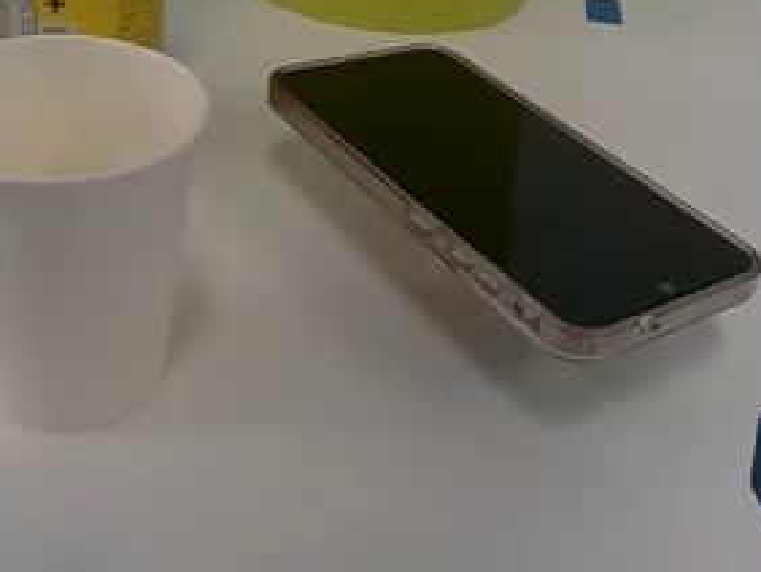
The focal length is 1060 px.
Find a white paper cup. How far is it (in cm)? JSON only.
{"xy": [55, 206], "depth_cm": 22.4}
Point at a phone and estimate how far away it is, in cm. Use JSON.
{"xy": [557, 236], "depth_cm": 30.2}
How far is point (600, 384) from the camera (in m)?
0.307
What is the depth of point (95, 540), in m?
0.241
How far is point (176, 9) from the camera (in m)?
0.510
